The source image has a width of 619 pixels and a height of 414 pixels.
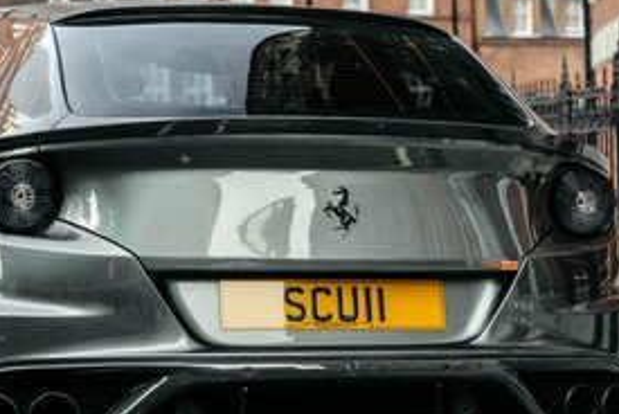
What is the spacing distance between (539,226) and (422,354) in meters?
0.52

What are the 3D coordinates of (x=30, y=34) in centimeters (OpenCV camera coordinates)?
(-77, -48, 529)

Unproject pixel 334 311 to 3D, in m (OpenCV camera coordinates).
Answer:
(0.06, 0.25, 4.64)

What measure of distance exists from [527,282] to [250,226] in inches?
29.1

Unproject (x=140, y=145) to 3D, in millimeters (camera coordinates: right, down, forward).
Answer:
(-413, -151, 4668)

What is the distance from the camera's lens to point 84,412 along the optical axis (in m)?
4.54

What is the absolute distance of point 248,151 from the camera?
15.4 feet

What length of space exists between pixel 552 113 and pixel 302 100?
46.4ft

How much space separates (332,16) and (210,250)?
1173 mm

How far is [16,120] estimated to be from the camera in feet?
15.7

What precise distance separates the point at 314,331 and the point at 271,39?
1035 millimetres

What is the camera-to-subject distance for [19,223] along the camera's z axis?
458 cm

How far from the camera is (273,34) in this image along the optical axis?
5.32 meters

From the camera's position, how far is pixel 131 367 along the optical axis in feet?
14.7

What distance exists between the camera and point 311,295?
15.2 ft

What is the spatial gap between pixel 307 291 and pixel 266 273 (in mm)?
111

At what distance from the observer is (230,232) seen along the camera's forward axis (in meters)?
4.62

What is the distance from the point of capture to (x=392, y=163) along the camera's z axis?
4795 mm
